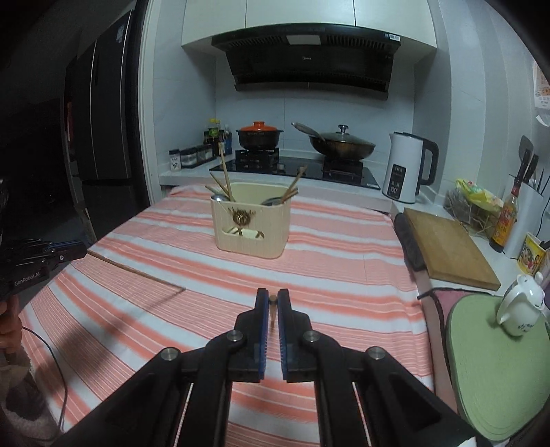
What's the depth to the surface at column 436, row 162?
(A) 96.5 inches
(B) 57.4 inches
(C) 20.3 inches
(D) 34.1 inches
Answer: (C)
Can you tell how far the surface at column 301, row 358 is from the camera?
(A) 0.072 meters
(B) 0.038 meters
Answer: (A)
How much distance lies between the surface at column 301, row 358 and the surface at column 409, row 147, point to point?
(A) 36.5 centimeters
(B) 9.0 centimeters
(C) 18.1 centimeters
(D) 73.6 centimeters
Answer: (D)
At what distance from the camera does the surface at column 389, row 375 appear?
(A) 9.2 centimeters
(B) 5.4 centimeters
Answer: (B)
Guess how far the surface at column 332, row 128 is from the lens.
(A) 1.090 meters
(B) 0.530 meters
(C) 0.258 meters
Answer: (A)
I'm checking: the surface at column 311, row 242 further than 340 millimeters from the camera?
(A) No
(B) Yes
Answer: (B)
